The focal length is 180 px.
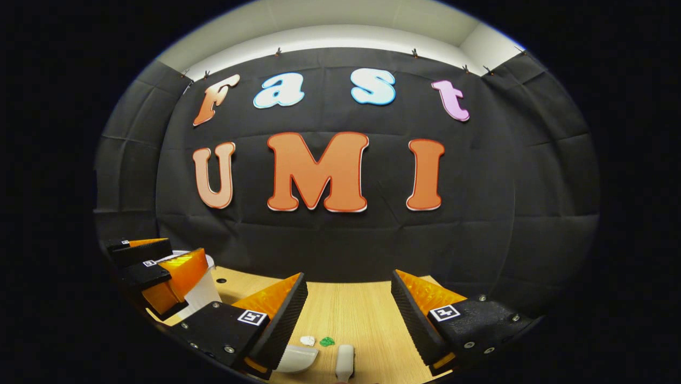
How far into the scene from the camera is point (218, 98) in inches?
20.73

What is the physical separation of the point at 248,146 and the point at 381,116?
0.486m

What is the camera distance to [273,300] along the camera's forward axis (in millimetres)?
86

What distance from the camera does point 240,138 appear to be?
0.542m

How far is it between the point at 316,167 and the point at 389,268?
1.612ft

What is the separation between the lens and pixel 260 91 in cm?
53.2

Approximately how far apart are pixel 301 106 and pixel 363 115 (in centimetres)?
22.0

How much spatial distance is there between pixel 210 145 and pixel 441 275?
115.8 centimetres

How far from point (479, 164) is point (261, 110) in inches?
35.01

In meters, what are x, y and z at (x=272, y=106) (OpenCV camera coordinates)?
(-0.252, -0.360, 0.531)

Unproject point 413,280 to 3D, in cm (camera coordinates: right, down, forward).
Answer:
(5.7, 7.8, 11.0)

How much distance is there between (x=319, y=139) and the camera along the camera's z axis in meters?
0.529

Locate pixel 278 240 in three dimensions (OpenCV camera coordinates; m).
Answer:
(-0.226, 0.200, 0.574)

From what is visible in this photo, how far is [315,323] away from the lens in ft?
1.155

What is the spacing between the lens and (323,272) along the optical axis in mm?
584

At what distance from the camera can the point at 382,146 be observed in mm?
528

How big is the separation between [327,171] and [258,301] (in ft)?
1.559

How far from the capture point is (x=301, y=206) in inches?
21.74
